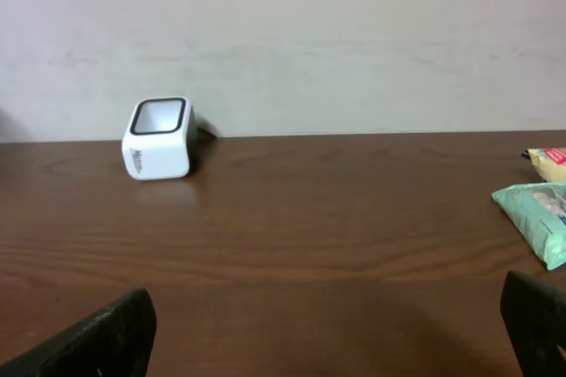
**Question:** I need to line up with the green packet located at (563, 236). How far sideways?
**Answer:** 232 millimetres right or so.

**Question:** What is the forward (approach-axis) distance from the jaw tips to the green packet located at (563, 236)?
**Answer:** 203 millimetres ahead.

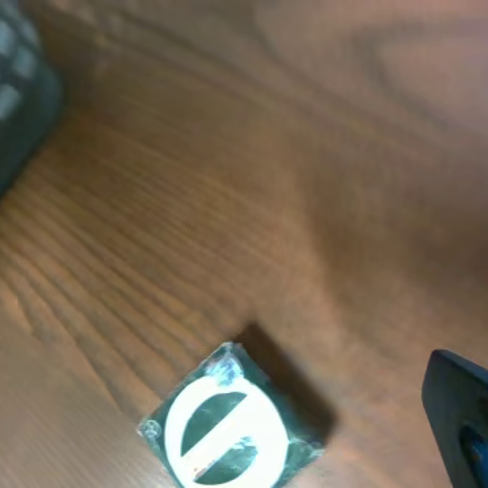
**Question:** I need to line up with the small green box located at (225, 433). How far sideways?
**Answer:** 17 millimetres right or so.

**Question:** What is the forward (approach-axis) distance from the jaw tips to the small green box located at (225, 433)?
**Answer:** 75 millimetres ahead.

